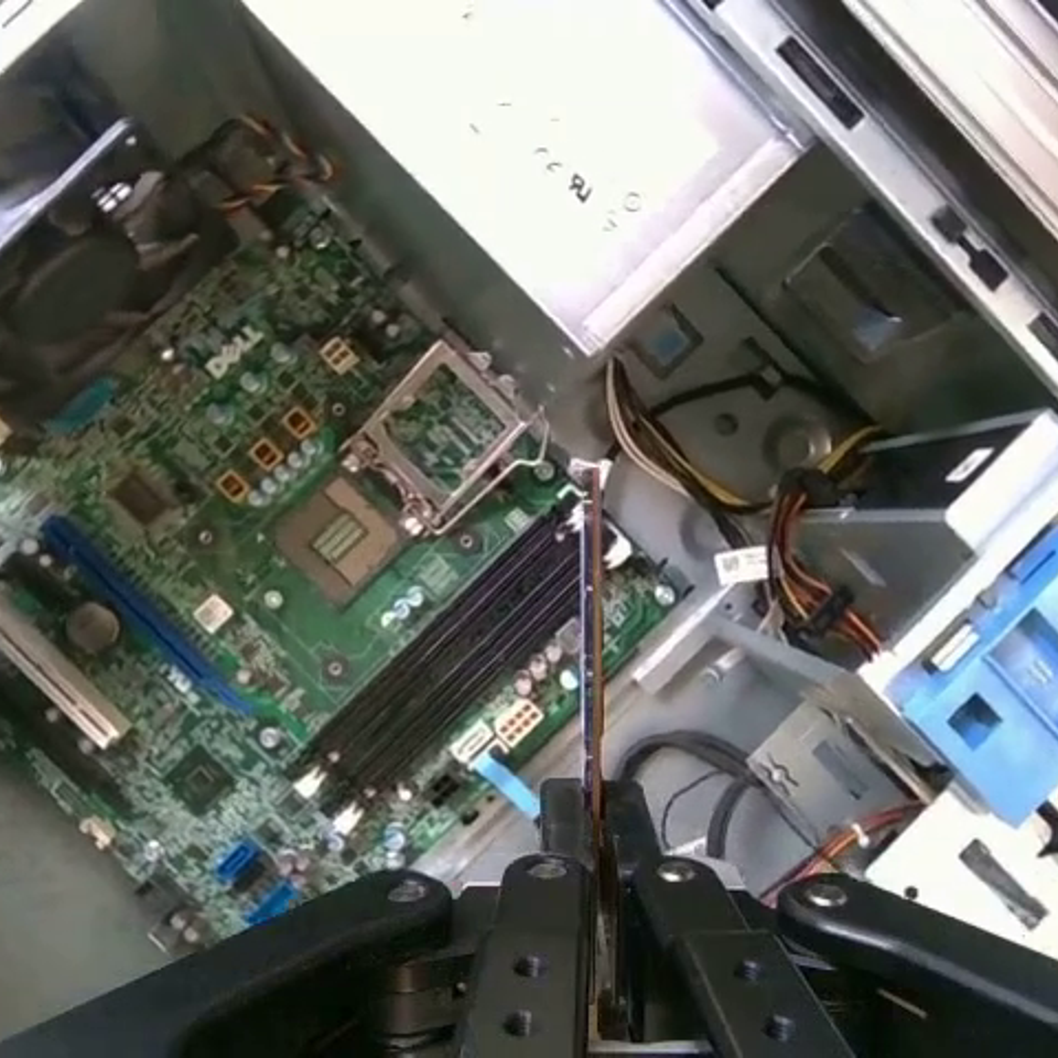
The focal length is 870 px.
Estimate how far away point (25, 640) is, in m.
0.34
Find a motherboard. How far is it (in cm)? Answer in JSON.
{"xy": [254, 611], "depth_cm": 35.5}
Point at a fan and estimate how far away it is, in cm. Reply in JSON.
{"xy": [5, 270], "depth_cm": 22.0}
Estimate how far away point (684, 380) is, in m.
0.37
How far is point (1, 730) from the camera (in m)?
0.35
